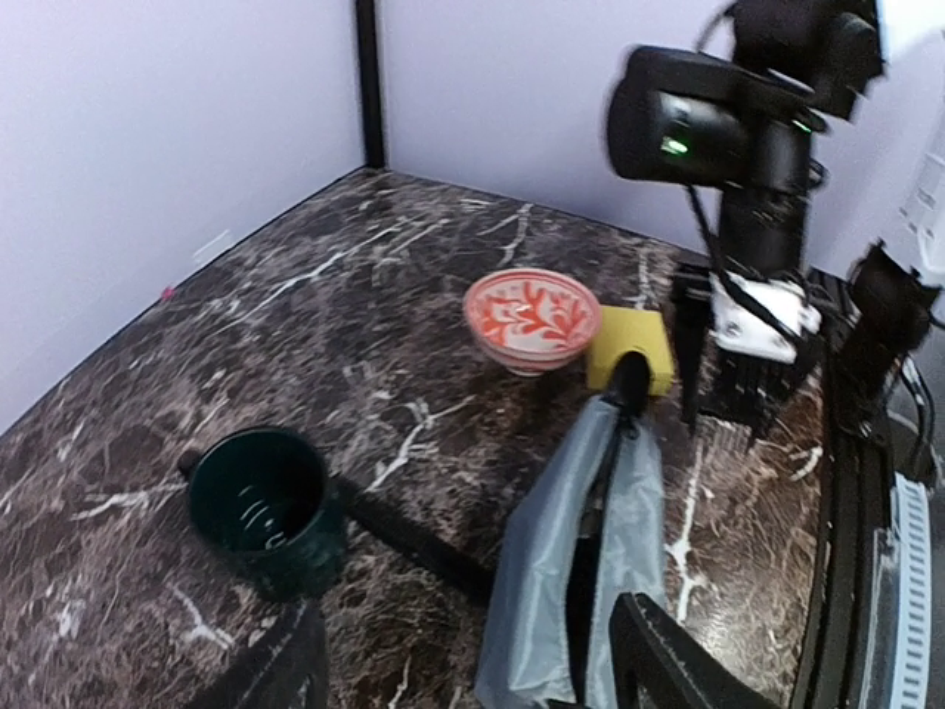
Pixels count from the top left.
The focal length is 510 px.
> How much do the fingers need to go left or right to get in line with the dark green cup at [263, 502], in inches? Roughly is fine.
6 in to the left
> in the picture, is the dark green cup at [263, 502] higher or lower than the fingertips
higher
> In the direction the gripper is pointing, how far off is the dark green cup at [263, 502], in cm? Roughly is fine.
19 cm
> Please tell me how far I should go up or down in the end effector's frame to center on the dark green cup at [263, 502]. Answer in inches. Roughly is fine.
6 in down
